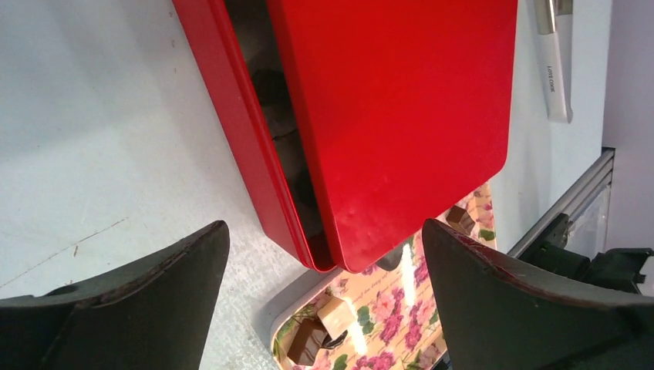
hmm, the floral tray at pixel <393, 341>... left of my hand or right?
right
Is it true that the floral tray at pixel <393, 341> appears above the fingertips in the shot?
no
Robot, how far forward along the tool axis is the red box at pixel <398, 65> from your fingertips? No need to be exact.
98 mm
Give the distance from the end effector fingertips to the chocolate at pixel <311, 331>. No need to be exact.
162 mm
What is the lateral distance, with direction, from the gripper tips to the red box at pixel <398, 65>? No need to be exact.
44 mm to the right
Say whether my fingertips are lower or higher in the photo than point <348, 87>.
lower
